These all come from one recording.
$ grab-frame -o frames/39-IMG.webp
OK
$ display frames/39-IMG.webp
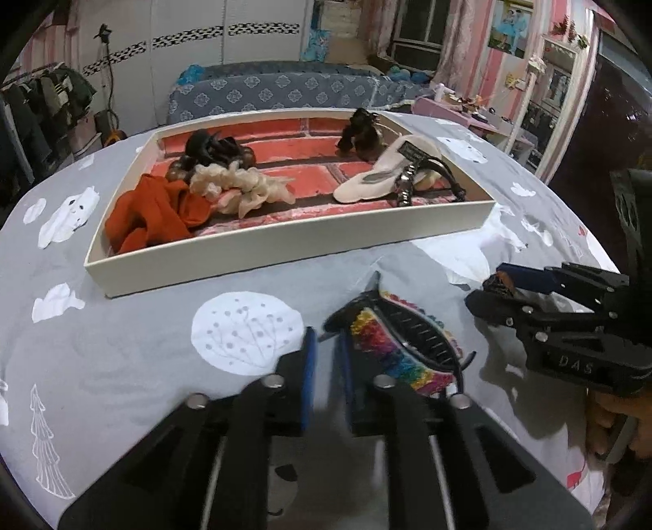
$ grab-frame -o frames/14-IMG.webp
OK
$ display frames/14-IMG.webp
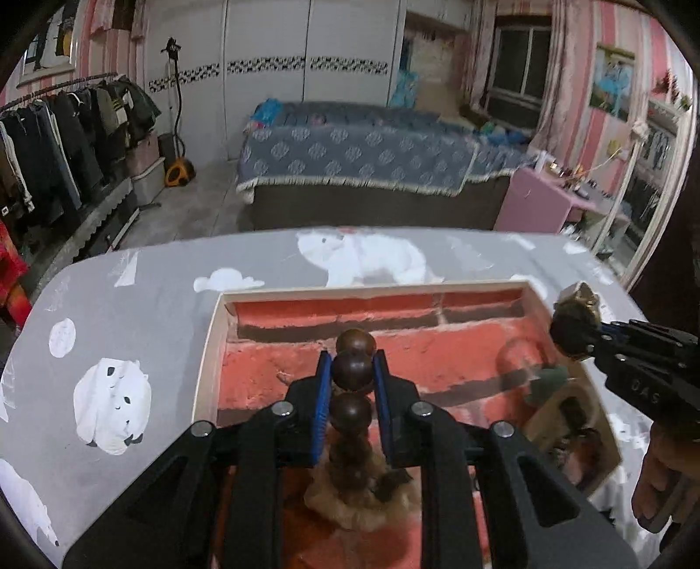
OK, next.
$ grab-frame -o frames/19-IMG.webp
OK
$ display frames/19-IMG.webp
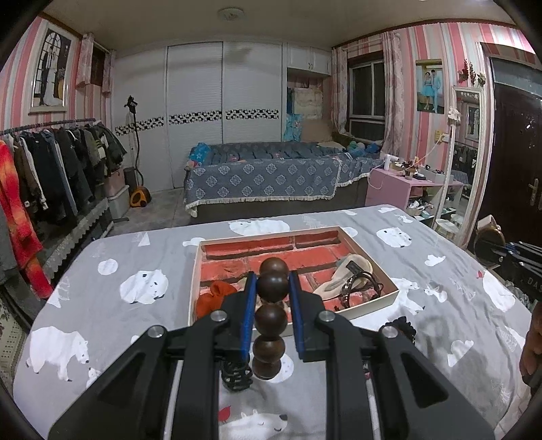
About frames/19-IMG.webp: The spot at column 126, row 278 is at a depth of 0.347 m.
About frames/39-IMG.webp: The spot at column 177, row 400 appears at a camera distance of 0.095 m.
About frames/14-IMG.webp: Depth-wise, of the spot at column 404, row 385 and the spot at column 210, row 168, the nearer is the spot at column 404, row 385.
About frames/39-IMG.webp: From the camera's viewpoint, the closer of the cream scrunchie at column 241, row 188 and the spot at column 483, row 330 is the spot at column 483, row 330.
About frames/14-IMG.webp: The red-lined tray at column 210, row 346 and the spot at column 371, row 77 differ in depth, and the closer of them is the red-lined tray at column 210, row 346.
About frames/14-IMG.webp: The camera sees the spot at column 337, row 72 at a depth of 2.342 m.
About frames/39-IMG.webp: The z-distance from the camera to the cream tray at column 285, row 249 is 0.150 m.
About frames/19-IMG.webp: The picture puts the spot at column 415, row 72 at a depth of 1.563 m.
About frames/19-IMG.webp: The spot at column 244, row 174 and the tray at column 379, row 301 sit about 1.379 m from each other.
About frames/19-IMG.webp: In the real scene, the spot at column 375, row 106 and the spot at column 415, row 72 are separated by 1.003 m, point to point.
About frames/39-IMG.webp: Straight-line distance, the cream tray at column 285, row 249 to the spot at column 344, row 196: 0.085 m.
